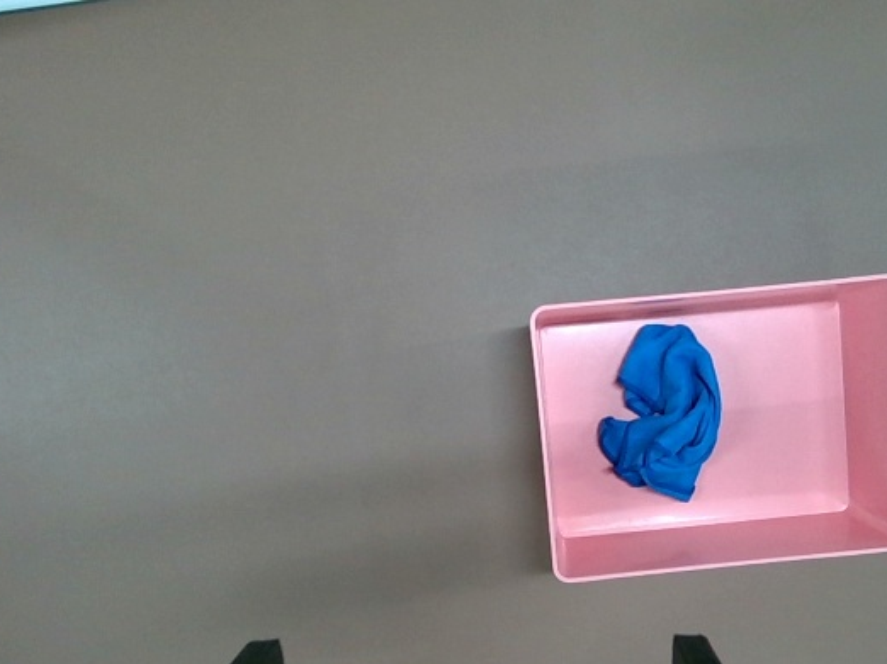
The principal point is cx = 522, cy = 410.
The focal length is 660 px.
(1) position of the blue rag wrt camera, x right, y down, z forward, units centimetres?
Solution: (13.0, 3.8, 62.0)
